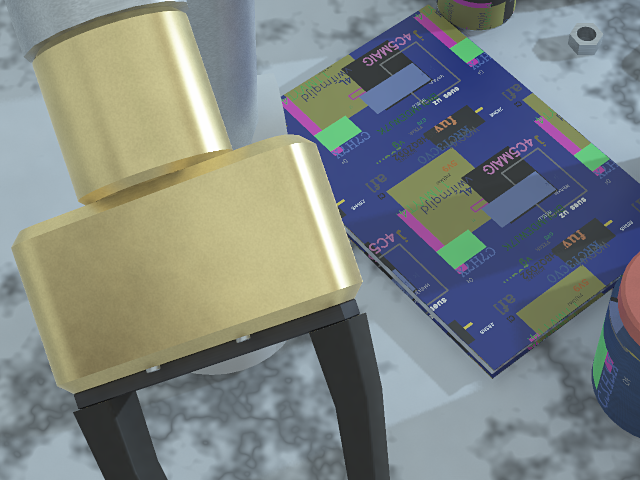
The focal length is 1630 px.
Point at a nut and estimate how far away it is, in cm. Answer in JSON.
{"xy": [588, 33], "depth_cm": 108.1}
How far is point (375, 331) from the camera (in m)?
0.952
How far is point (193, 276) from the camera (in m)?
0.544
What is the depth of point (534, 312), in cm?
94.8
